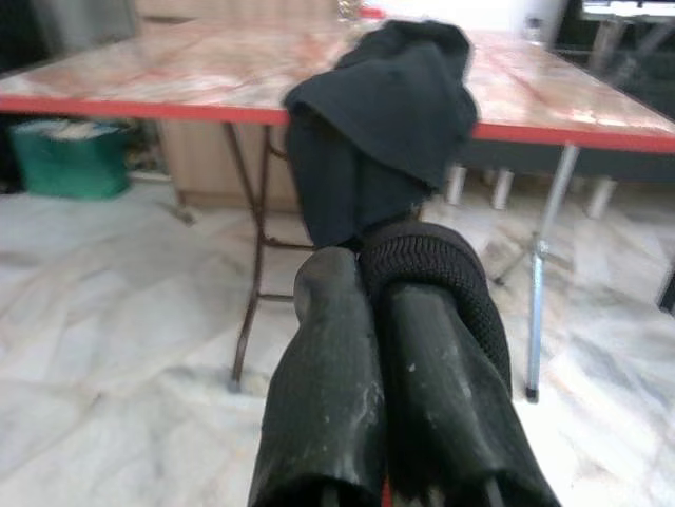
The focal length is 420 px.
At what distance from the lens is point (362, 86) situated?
1.552 feet

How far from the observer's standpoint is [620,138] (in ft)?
1.619

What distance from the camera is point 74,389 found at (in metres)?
0.984

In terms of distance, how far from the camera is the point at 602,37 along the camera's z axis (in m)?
0.782

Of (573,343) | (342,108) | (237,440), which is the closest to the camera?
(342,108)

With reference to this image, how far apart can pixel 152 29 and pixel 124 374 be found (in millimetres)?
1025

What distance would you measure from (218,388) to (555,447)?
766 mm

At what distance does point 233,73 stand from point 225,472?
739 mm

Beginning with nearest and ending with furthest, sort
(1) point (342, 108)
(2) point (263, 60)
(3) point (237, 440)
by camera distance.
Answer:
(1) point (342, 108), (2) point (263, 60), (3) point (237, 440)

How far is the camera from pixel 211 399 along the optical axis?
96.7 centimetres

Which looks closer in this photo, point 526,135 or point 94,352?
point 526,135

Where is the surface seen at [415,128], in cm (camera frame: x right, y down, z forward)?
(8.4, -13.9, 45.9)

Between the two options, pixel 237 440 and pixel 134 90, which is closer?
pixel 134 90

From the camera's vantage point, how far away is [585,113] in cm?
54.8

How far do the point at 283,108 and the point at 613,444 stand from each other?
992 millimetres

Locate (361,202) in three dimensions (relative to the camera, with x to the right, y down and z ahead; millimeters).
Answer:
(27, -61, 480)

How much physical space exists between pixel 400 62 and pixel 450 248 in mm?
489

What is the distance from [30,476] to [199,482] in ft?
1.096

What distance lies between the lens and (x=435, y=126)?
18.06 inches

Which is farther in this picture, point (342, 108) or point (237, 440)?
point (237, 440)

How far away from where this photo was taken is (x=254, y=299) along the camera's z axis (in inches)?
40.98

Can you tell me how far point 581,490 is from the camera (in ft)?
2.757

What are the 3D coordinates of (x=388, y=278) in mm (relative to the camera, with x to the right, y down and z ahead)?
(9, 4, 78)
